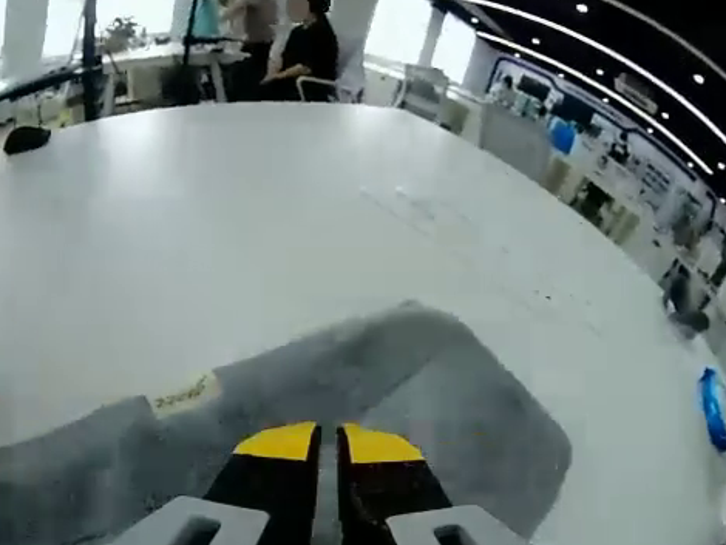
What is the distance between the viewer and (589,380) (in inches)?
10.41

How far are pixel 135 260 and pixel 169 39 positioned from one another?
3013 millimetres

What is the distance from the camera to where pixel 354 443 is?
0.298 ft

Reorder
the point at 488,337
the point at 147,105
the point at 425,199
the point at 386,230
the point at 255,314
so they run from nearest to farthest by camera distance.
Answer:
the point at 255,314 → the point at 488,337 → the point at 386,230 → the point at 425,199 → the point at 147,105

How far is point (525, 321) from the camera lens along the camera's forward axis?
30.2 centimetres

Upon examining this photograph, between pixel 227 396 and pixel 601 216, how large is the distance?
4903 mm

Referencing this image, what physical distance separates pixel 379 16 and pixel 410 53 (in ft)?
2.819

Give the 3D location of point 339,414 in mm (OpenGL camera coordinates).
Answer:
(-12, -80, -171)

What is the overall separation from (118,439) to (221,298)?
12.0 centimetres

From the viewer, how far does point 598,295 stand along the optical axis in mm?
420

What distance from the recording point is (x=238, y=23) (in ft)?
4.809

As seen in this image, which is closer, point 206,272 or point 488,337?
point 206,272

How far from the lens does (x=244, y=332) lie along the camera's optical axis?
7.74 inches

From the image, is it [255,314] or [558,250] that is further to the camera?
[558,250]

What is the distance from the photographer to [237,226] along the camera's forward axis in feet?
0.915

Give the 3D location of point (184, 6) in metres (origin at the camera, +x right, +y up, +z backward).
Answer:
(-1.873, 3.023, -2.333)

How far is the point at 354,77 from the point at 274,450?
2870 mm

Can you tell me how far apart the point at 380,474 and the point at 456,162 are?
69.9 cm

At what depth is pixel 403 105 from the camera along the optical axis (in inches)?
98.76

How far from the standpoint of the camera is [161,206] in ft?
0.882

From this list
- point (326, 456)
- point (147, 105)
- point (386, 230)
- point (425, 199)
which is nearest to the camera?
point (326, 456)

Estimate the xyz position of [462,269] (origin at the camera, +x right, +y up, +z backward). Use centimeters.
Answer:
(10.6, 0.3, -33.7)

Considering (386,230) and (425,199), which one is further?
(425,199)
